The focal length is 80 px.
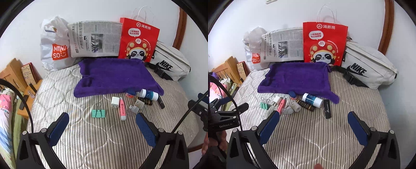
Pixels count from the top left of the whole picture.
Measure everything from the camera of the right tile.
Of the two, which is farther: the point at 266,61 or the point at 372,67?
the point at 266,61

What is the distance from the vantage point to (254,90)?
0.36m

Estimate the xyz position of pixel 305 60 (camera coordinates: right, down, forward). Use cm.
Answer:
(-5.0, -17.1, 46.4)

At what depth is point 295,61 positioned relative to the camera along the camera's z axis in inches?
18.54

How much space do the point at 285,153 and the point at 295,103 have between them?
0.623 feet

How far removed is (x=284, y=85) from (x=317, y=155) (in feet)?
1.08

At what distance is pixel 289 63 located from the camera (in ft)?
1.49

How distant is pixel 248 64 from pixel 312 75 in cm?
50.4

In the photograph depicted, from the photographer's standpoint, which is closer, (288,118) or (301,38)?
(288,118)

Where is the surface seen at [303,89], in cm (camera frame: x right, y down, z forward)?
(-4.3, 0.3, 32.2)

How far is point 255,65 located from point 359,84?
661 millimetres

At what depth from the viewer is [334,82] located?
0.40 m

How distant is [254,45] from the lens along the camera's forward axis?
308 mm

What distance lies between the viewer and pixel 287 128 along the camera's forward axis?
248 mm

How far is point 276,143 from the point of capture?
0.21 metres

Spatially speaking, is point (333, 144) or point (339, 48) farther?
point (339, 48)

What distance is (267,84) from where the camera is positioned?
36.7cm
